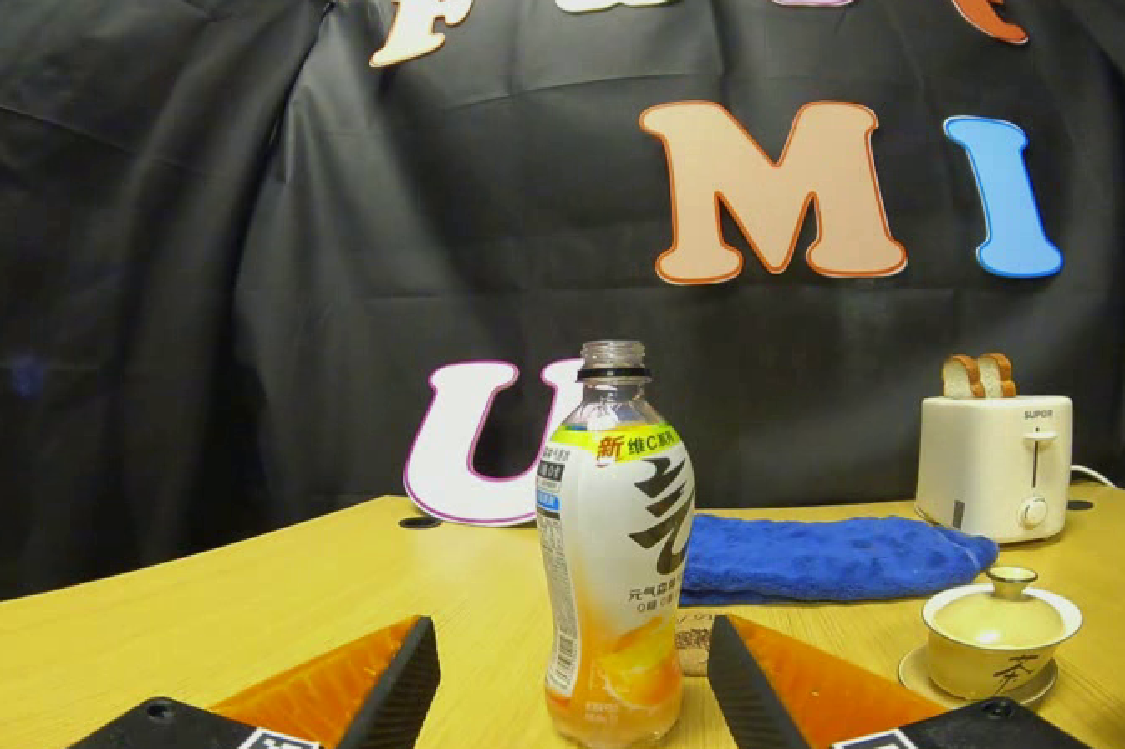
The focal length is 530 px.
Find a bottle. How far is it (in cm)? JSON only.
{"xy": [612, 472], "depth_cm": 16.6}
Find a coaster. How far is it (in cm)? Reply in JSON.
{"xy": [916, 677], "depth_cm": 19.6}
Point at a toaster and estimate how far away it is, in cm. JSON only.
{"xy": [990, 494], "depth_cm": 37.3}
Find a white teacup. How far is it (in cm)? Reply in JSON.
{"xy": [983, 664], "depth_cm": 15.1}
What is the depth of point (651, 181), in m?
0.668
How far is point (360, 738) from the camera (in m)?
0.076
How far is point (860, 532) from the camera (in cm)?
41.7
